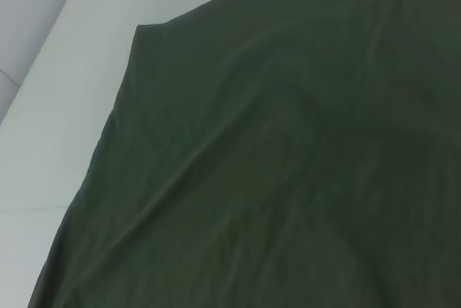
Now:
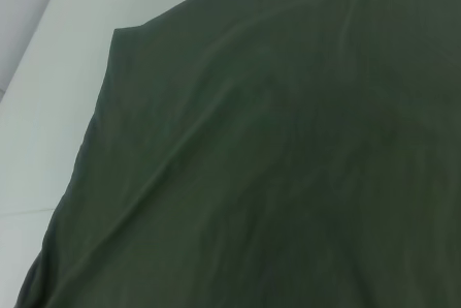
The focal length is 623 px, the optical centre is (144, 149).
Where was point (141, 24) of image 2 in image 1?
[165, 21]
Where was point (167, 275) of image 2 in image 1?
[184, 281]
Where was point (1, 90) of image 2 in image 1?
[16, 84]
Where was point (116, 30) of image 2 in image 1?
[138, 26]
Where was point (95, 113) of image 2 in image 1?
[114, 109]
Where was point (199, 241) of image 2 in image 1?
[218, 248]
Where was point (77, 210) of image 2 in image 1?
[92, 209]
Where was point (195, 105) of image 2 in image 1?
[217, 109]
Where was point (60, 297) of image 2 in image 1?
[72, 296]
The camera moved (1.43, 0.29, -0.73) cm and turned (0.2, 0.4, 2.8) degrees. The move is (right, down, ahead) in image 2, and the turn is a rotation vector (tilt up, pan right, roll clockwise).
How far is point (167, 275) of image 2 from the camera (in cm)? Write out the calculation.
Same point in image 1: (184, 281)
Lens distortion: small
Without the rotation = (184, 281) rotated by (-0.2, -0.4, -2.8) degrees = (186, 281)
Disparity in x = 186 - 167 = 19 px
Pixels from centre = 186 - 144 = 42 px
Depth = (focal length * move right - pixels from centre * move ahead) / disparity = (623 * 1.43 - 42 * (-0.73)) / 19 = (890.89 - (-30.66)) / 19 = 921.55 / 19 = 48.5 cm
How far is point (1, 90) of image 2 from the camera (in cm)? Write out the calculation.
Same point in image 1: (16, 84)
Lens distortion: small
Without the rotation = (16, 84) rotated by (-0.2, -0.4, -2.8) degrees = (9, 93)
Disparity in x = 9 - 1 = 8 px, too small to triangulate
Depth ~ 95.8 cm
